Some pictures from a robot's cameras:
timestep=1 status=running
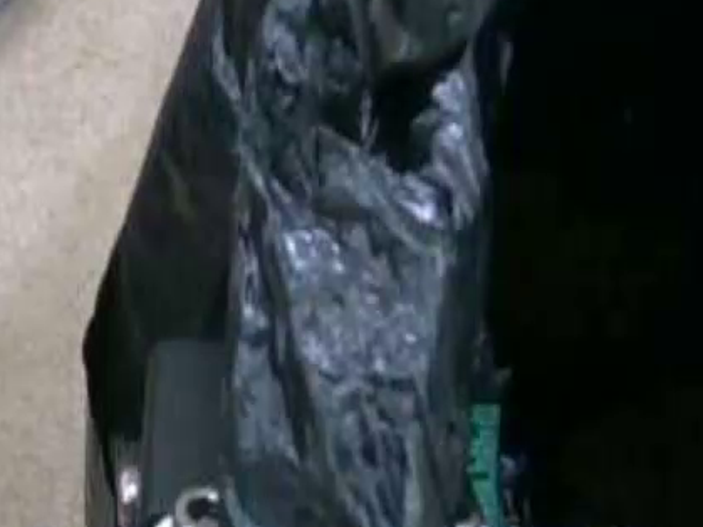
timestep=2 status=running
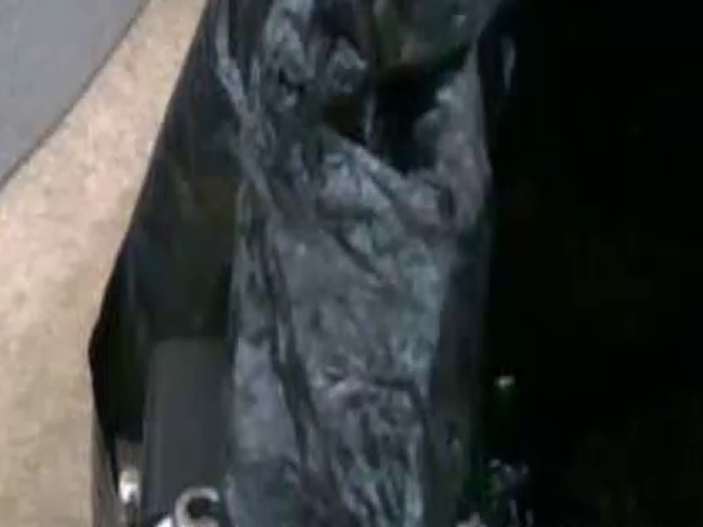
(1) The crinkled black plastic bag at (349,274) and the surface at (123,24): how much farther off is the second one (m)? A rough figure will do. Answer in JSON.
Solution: {"value_m": 0.57}
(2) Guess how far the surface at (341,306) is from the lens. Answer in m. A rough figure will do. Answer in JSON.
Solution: {"value_m": 0.10}
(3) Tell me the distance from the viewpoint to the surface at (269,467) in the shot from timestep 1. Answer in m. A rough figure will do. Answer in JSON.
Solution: {"value_m": 0.09}
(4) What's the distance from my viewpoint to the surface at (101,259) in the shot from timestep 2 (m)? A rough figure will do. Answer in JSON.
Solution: {"value_m": 0.56}
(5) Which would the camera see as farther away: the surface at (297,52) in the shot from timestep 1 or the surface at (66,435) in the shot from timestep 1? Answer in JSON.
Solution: {"value": "surface at (66,435) in the shot from timestep 1"}
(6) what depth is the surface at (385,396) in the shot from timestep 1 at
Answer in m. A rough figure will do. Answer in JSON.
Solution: {"value_m": 0.09}
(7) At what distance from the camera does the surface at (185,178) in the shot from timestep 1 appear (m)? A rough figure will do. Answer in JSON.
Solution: {"value_m": 0.14}
